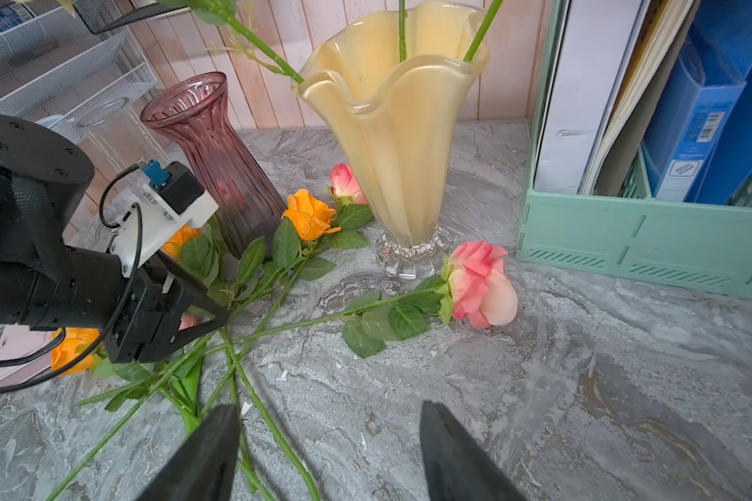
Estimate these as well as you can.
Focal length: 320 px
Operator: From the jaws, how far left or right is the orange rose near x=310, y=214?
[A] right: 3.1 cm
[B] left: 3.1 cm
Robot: B
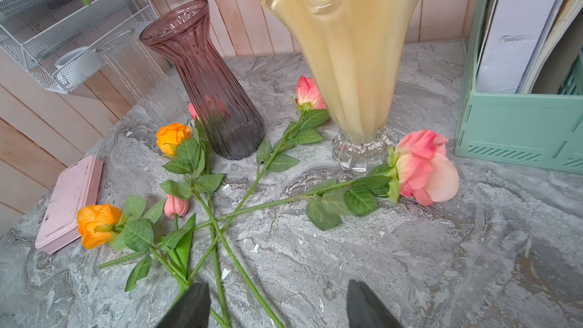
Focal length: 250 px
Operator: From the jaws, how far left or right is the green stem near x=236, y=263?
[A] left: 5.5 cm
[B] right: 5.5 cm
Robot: A
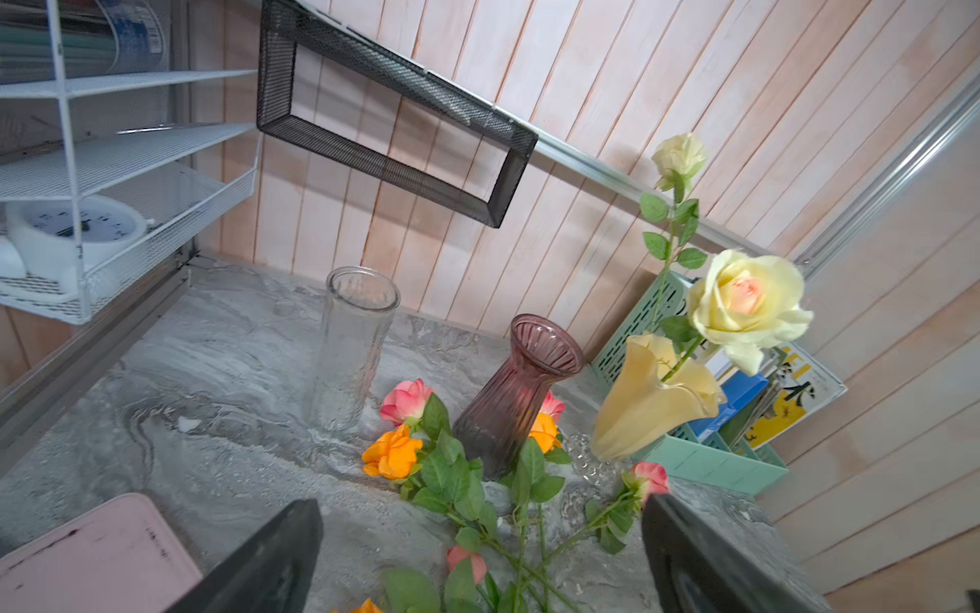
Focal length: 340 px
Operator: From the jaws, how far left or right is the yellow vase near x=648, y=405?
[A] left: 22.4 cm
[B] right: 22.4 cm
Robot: B
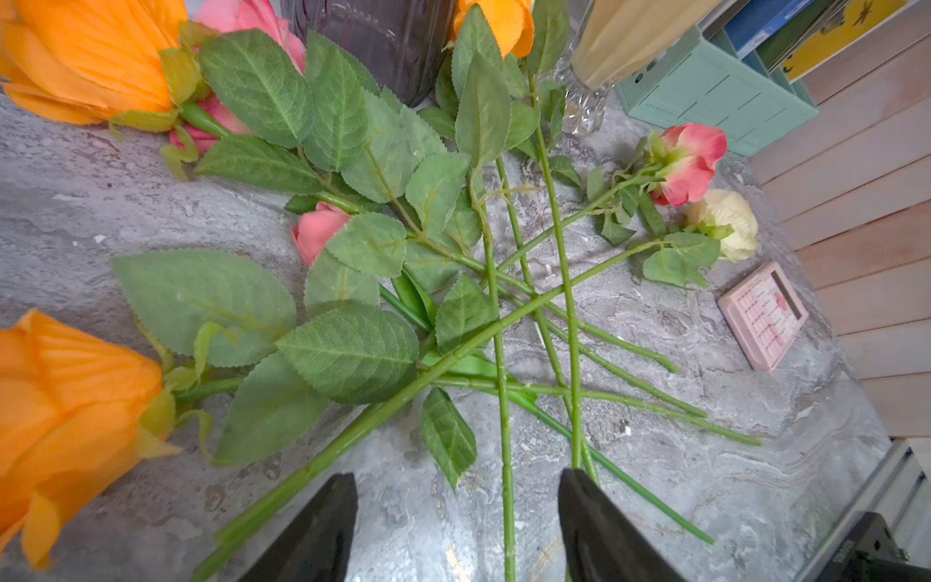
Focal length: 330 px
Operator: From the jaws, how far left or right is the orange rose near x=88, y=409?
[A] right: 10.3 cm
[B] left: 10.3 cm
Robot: B
